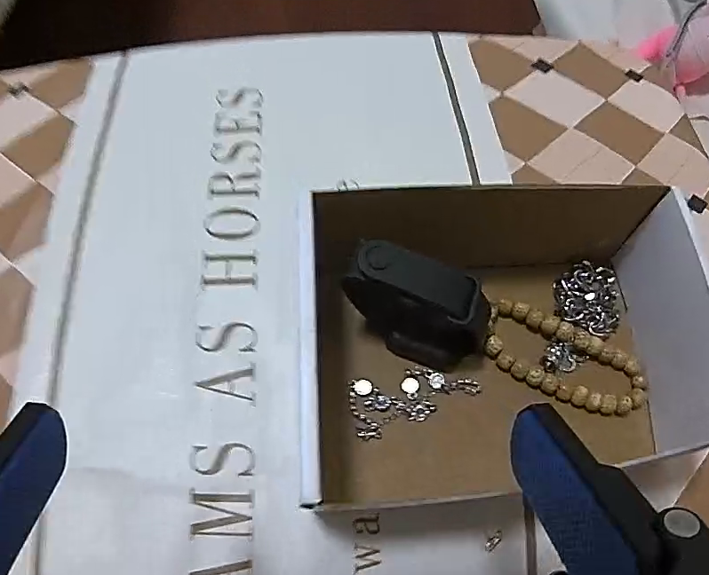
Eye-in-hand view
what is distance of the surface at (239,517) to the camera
22.1cm
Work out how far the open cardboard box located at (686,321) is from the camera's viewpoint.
22.1cm
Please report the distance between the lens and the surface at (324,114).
32.4cm
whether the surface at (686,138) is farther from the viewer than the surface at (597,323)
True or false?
true
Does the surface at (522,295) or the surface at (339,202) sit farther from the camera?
the surface at (522,295)
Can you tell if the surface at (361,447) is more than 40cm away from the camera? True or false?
false
